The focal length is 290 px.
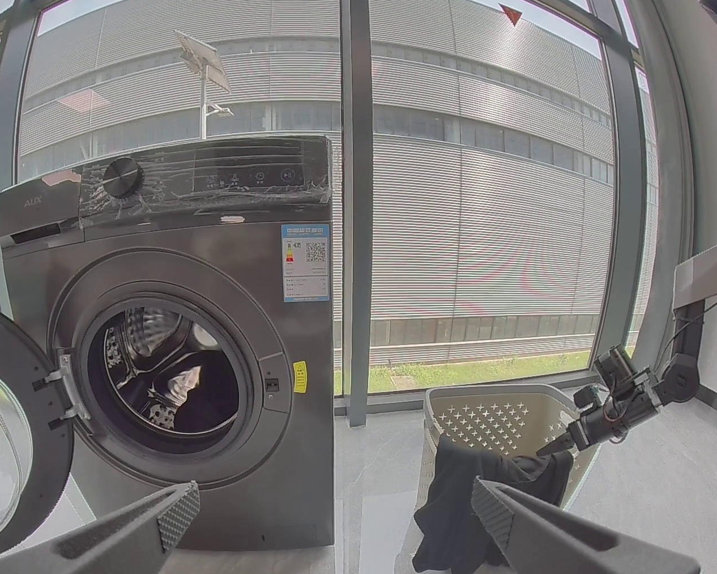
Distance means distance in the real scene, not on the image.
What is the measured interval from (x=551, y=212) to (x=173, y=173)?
1387mm

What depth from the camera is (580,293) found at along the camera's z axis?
1302 mm

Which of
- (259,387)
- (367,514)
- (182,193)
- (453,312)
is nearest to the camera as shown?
(182,193)

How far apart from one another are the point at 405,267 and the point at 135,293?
86.9 cm

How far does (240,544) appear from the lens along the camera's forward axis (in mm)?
469

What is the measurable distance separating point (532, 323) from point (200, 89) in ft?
5.47

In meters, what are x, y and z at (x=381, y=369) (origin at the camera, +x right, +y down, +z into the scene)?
(0.096, 0.332, 1.166)

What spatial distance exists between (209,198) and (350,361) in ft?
2.54

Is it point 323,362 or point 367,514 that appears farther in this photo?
point 367,514

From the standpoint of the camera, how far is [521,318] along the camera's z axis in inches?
50.04

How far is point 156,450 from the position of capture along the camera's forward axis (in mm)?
413

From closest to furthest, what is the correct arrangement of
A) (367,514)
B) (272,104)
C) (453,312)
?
1. (367,514)
2. (272,104)
3. (453,312)

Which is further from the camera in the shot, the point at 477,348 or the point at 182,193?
the point at 477,348

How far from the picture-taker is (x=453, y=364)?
1.23 meters

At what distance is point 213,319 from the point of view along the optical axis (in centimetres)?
40.4

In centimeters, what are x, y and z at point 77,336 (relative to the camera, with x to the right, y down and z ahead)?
(-46.2, 6.3, 35.7)

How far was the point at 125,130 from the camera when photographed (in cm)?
84.9

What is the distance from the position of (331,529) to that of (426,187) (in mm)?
1075

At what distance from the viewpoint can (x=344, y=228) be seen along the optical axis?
0.98 meters

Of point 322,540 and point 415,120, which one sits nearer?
point 322,540

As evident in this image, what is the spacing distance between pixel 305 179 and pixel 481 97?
1044mm

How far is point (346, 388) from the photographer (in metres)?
1.06

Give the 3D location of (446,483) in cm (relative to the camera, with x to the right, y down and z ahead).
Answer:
(15.8, 32.7, 42.9)
